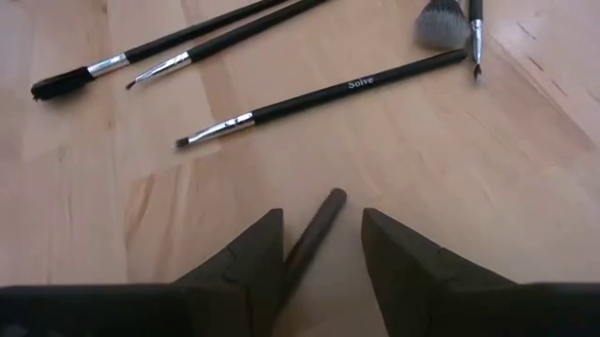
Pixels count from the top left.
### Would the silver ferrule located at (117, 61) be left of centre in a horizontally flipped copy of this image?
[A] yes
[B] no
B

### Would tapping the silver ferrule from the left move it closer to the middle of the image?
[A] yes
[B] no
A

